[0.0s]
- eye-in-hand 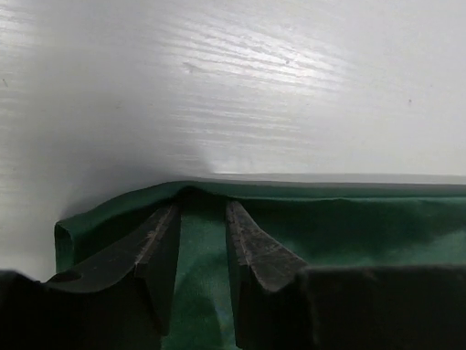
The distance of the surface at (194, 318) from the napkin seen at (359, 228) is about 101 mm.
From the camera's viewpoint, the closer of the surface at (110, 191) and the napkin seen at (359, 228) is the surface at (110, 191).
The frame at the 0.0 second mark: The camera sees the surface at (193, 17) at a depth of 120 mm.
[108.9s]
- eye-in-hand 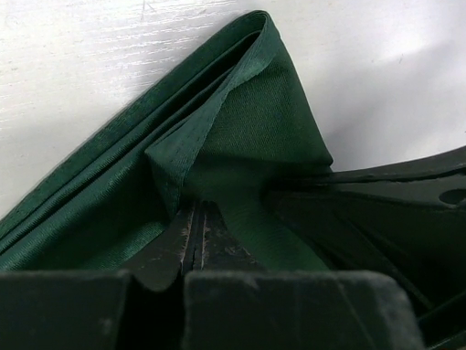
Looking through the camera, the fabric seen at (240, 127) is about 147 mm away.
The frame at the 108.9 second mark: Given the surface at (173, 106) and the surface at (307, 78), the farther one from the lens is the surface at (307, 78).
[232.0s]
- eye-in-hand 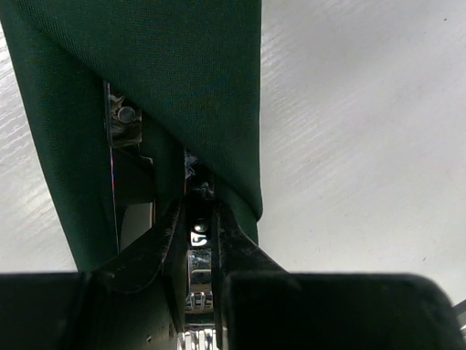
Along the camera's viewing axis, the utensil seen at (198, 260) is 148 mm out.
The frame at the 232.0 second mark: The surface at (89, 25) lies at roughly 106 mm from the camera.
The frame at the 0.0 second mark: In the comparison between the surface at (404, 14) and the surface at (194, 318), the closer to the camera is the surface at (404, 14).
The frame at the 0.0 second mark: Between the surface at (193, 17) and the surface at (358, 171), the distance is 110 mm.
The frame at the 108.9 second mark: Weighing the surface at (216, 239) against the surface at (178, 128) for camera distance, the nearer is the surface at (216, 239).
